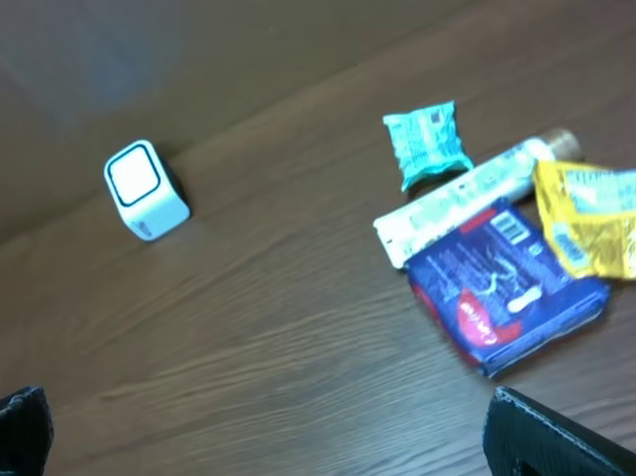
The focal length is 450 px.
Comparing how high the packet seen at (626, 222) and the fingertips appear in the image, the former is higher.
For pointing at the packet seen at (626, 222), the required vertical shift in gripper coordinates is down.
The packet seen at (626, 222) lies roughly 0.440 metres from the fingertips.
